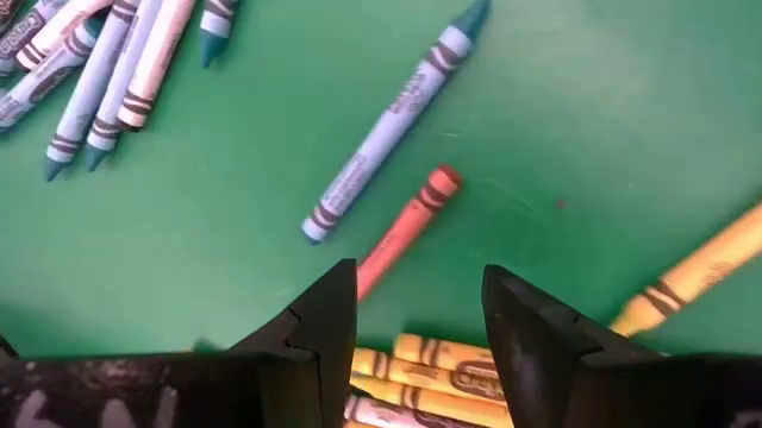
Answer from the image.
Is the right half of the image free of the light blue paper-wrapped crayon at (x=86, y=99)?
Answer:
yes
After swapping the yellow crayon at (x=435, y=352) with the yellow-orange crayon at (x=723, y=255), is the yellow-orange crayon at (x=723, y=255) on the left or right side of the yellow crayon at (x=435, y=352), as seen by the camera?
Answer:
left
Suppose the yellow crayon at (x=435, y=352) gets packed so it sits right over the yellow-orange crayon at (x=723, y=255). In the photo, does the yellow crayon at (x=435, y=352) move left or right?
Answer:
right
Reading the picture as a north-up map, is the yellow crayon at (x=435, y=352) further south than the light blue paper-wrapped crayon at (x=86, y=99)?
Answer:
yes
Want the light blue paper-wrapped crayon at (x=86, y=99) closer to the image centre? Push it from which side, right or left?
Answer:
left
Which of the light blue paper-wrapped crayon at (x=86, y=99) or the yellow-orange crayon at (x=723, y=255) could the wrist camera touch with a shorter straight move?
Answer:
the yellow-orange crayon
